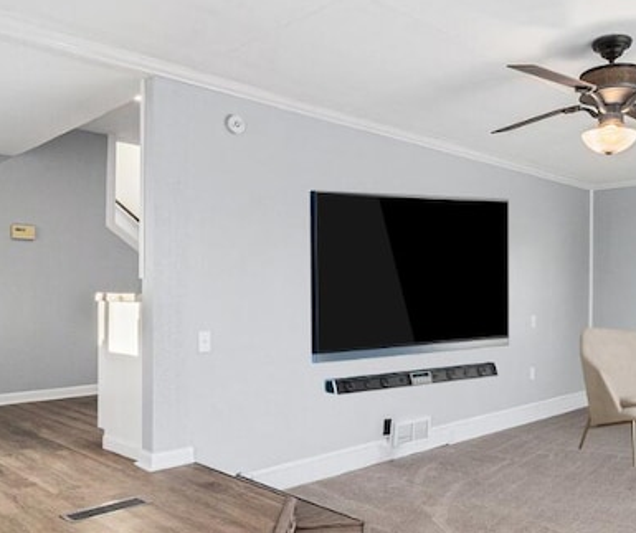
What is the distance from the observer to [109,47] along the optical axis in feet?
11.4

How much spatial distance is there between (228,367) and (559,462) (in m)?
2.62

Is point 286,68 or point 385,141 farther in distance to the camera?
point 385,141

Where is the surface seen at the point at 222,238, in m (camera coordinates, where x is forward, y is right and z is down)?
(3.99, -0.56, -0.16)

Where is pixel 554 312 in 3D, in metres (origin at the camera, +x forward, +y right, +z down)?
(6.72, 2.41, 0.47)

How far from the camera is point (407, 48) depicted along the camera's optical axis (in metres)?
3.45

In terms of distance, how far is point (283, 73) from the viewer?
12.6 feet

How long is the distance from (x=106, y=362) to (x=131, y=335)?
41 cm

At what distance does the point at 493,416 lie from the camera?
5.87m

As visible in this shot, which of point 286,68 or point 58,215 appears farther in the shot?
point 58,215

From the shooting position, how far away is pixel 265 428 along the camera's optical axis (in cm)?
415

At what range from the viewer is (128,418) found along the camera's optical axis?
399cm

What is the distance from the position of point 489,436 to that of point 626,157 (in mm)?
2749

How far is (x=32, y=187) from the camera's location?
6274 millimetres

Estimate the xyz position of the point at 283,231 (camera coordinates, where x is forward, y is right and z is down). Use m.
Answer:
(4.32, -0.22, -0.21)

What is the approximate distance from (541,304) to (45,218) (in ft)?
15.6

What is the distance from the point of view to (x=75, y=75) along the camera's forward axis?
3.84 m

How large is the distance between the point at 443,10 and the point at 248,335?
2.13m

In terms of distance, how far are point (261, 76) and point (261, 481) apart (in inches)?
94.7

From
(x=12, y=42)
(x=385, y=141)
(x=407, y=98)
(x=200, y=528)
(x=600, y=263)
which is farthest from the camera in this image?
(x=600, y=263)

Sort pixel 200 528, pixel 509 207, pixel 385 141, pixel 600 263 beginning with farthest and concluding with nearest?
pixel 600 263, pixel 509 207, pixel 385 141, pixel 200 528

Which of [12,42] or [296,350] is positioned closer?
[12,42]

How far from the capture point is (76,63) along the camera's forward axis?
3.64 metres
